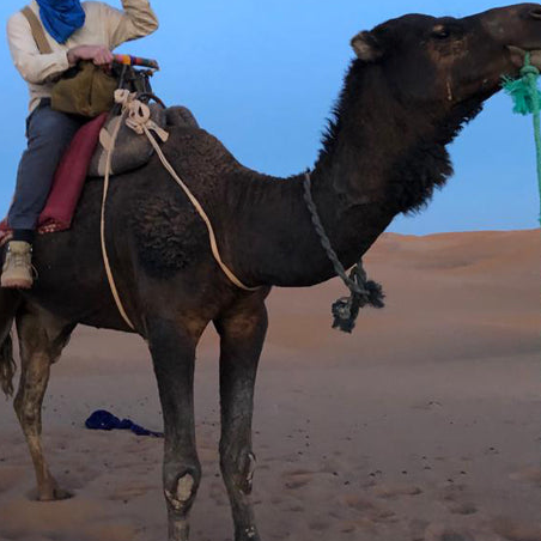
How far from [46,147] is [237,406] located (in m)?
1.73

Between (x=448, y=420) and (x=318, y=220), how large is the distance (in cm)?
674

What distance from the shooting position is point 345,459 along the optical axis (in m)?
7.35

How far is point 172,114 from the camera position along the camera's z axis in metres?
4.33

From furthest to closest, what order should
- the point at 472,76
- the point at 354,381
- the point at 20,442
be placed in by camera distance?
the point at 354,381 > the point at 20,442 > the point at 472,76

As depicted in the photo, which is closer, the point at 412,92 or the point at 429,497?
the point at 412,92

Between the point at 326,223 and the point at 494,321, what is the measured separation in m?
17.2

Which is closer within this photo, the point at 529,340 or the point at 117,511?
the point at 117,511

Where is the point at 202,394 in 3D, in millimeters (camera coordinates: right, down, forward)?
(-1069, 1955, 12252)

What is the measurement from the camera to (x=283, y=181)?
3650mm

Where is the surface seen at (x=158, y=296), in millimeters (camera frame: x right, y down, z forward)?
(-534, 123, 3691)

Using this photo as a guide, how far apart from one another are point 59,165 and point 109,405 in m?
7.32

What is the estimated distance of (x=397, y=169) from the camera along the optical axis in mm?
3099

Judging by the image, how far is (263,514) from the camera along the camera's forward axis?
17.8ft

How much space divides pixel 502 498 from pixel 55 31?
448 centimetres

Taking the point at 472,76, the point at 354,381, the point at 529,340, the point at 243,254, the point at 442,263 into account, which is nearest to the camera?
the point at 472,76

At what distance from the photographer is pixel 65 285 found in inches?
167

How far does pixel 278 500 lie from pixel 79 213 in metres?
2.79

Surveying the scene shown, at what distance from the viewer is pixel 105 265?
13.0 feet

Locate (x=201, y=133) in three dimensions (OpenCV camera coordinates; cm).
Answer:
(-36, -72, 407)

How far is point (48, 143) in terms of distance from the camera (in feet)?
13.7

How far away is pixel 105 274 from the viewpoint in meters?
4.03

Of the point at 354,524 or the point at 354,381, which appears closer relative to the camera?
the point at 354,524
